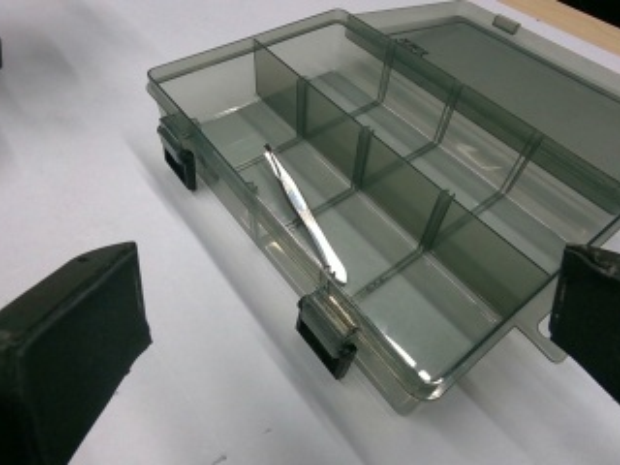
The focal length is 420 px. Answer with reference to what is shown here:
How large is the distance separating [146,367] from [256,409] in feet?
0.153

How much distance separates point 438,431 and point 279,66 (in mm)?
189

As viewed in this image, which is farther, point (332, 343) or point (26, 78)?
point (26, 78)

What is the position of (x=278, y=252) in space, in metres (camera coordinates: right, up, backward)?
(-0.013, -0.009, -0.177)

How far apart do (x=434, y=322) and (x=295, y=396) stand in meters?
0.066

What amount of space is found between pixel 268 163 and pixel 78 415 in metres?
0.179

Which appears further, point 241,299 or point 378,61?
point 378,61

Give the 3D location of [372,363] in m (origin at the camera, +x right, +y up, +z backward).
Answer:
(0.022, -0.045, -0.145)

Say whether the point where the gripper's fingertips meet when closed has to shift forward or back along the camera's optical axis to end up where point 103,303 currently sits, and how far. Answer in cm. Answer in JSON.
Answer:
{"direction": "back", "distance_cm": 3.9}

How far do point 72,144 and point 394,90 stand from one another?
190 mm

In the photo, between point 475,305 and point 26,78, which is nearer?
point 475,305

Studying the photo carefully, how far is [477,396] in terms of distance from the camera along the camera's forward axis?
161mm

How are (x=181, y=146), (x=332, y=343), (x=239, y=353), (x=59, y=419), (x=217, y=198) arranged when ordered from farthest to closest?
1. (x=217, y=198)
2. (x=181, y=146)
3. (x=239, y=353)
4. (x=332, y=343)
5. (x=59, y=419)

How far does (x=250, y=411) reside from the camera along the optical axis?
15.5cm

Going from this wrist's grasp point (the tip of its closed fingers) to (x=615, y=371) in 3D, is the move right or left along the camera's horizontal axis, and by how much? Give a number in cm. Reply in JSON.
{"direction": "right", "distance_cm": 4.7}

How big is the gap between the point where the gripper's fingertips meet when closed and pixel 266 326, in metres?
0.076

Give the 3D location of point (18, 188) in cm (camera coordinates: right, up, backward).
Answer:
(-15.0, 2.2, -21.6)

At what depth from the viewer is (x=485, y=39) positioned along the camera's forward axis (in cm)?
32.0

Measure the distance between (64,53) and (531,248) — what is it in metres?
0.322

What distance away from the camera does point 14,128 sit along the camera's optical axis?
0.797 ft

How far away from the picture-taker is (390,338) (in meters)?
0.174

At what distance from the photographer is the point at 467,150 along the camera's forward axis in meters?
0.237

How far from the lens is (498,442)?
0.152 m

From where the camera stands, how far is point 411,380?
126 mm

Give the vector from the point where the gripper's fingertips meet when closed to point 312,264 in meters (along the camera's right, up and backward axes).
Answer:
(-0.008, -0.005, -0.035)

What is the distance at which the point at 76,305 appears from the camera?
6.6 centimetres

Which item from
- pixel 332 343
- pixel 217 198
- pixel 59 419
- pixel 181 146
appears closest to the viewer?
pixel 59 419
